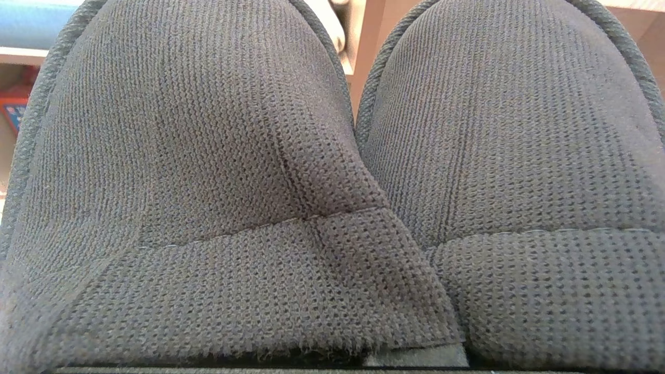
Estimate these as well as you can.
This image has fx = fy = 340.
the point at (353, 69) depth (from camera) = 67.5 cm
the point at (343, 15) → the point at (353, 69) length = 11.0 cm
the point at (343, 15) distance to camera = 67.1 cm
